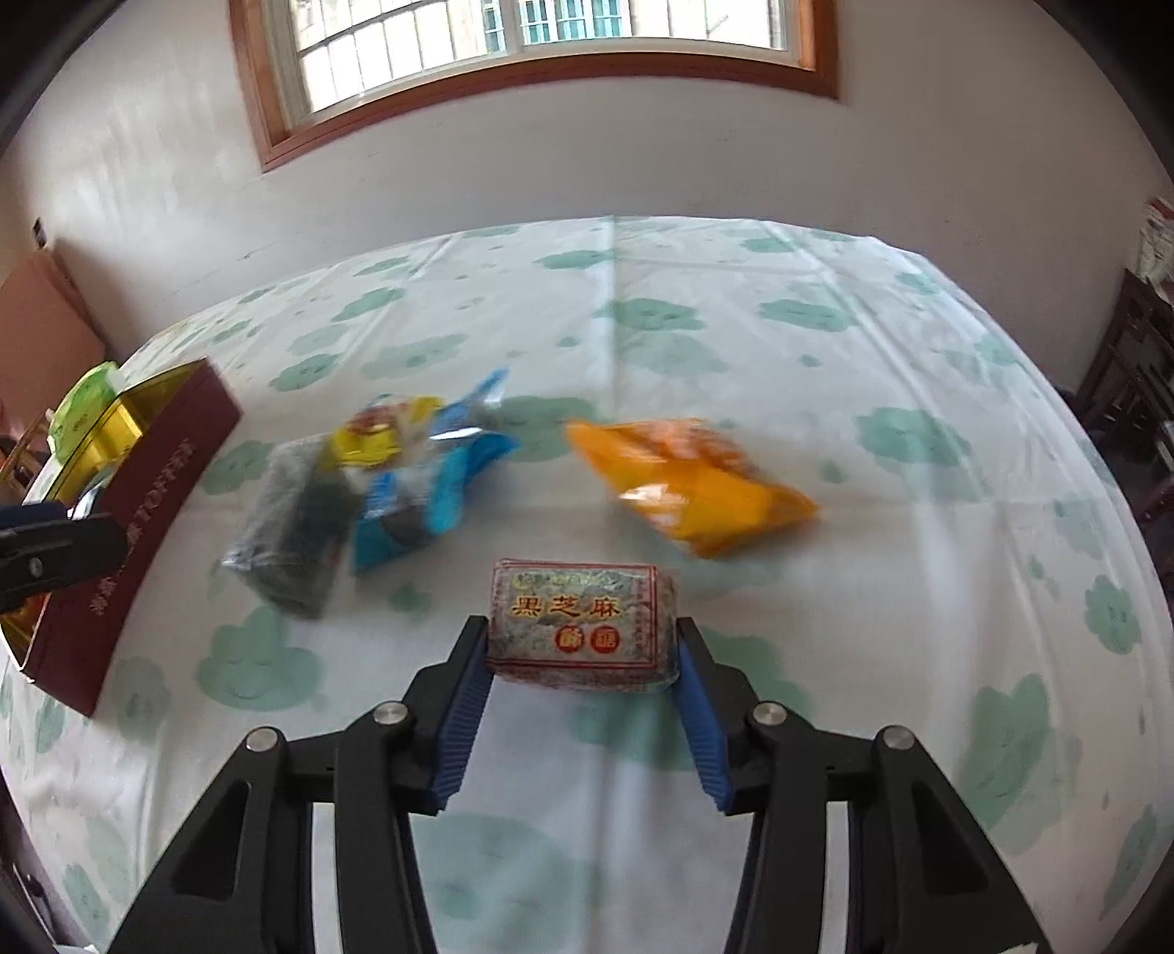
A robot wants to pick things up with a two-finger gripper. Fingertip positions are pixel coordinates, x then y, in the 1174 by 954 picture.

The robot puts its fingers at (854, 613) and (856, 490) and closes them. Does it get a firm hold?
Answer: No

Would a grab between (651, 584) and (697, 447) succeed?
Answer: Yes

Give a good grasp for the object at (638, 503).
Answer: [[641, 584], [756, 456]]

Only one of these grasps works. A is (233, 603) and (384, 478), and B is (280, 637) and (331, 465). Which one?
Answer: B

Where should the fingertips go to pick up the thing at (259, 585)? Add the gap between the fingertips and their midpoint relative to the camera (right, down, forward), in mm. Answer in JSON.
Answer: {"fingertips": [[283, 642], [346, 457]], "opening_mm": 89, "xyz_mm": [-103, 12, 155]}

